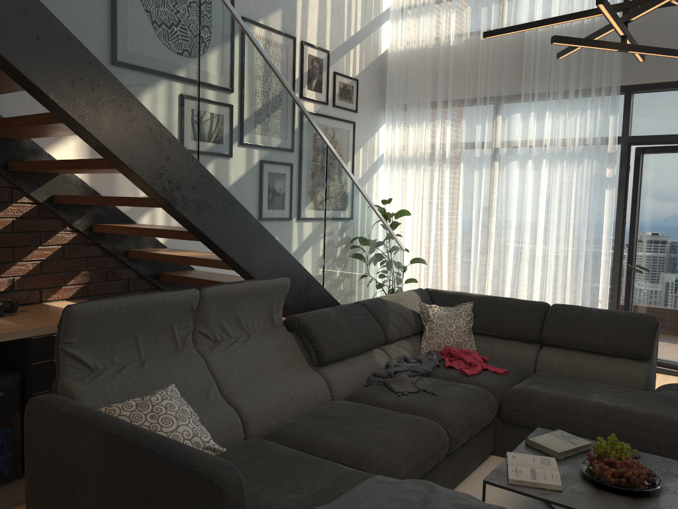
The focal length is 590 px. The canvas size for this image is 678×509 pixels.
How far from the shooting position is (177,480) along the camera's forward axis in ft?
5.42

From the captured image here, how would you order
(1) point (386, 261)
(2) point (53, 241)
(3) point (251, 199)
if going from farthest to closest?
1. (1) point (386, 261)
2. (2) point (53, 241)
3. (3) point (251, 199)

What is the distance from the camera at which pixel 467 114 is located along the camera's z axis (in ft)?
18.8

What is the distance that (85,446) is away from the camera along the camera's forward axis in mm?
1912

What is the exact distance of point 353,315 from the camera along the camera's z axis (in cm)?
354

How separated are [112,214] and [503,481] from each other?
111 inches

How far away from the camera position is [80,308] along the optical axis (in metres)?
2.20

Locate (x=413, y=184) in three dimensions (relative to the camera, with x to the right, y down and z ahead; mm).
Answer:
(778, -730, 6135)

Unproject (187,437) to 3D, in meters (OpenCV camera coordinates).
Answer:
(-0.56, 0.68, 2.17)

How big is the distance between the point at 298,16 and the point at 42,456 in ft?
13.8

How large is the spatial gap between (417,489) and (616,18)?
173cm

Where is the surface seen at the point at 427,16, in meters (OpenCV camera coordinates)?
(0.90, -2.41, 5.95)

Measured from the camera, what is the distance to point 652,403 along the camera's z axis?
3033 millimetres

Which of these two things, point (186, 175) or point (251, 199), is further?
point (251, 199)

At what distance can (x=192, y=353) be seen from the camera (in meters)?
2.67

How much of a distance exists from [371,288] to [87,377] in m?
2.34

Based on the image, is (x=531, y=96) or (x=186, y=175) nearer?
(x=186, y=175)

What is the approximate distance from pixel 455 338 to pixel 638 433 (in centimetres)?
132

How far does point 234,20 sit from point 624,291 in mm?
5833

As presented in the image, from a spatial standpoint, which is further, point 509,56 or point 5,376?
point 509,56

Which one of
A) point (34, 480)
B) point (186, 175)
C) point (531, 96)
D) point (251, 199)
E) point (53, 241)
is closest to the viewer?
point (34, 480)

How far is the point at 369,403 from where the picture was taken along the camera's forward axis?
299 centimetres

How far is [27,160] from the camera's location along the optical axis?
3.32 meters
